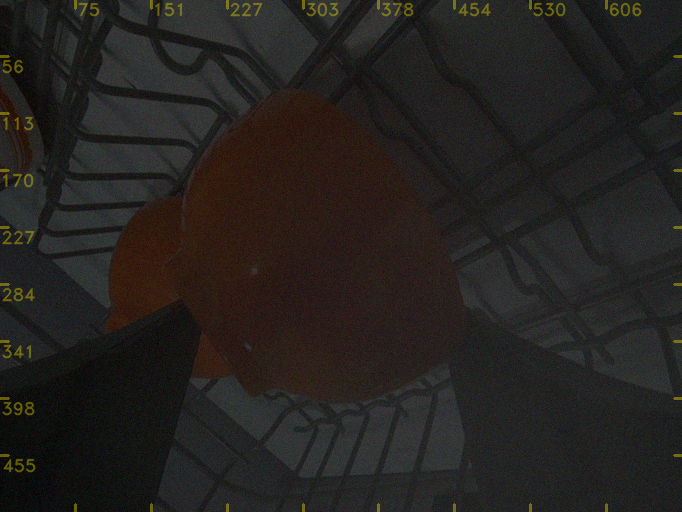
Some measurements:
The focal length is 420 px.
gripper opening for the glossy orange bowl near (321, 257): 7.0 cm
